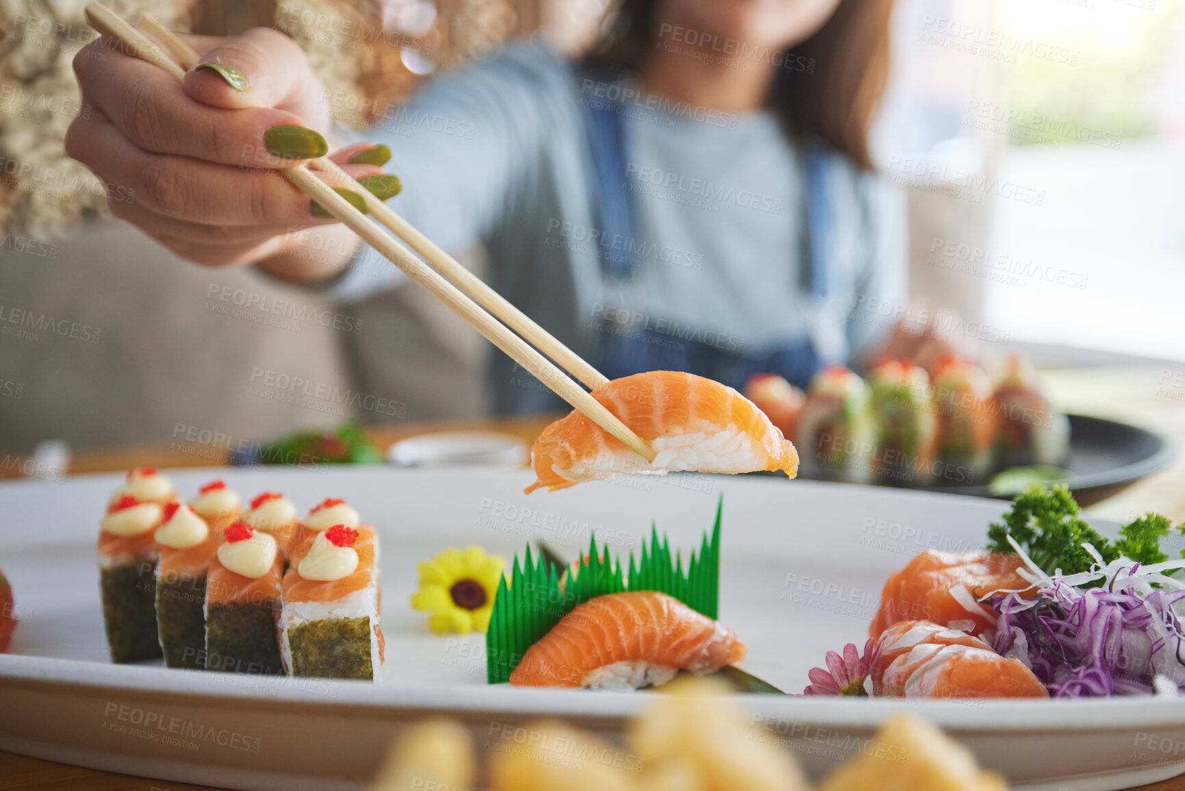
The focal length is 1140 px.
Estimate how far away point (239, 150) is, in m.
0.29
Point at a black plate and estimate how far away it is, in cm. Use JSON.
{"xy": [1092, 461], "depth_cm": 52.7}
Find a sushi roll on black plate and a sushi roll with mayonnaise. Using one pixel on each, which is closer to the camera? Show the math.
Sushi roll on black plate: pixel (902, 424), depth: about 52.2 cm
Sushi roll with mayonnaise: pixel (183, 585), depth: about 33.0 cm
Compare the depths: 33.0 < 52.2
Closer: sushi roll with mayonnaise
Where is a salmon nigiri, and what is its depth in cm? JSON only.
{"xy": [669, 431], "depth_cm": 29.0}
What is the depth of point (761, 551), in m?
0.40
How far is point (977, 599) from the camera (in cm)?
30.7
